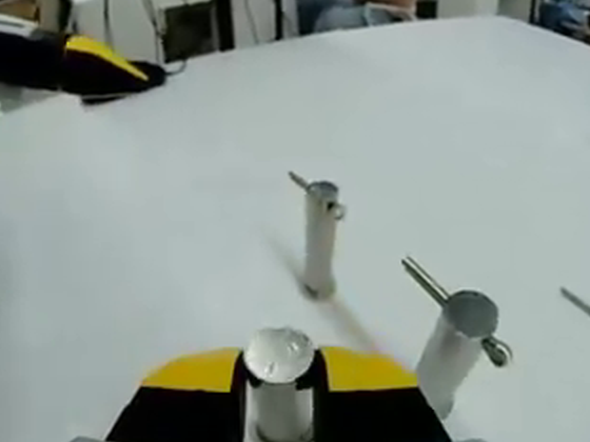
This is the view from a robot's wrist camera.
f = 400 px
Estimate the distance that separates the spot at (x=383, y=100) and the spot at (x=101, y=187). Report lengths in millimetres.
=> approx 287 millimetres
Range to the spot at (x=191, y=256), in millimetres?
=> The camera is 227 millimetres from the spot at (x=191, y=256).
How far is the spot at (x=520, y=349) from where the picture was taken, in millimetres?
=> About 170 millimetres from the camera.
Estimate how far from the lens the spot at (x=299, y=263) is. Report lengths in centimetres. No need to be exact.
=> Maybe 22 centimetres.
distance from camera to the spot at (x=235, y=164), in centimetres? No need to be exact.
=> Its depth is about 30 centimetres.
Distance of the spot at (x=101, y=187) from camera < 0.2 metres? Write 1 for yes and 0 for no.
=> 0
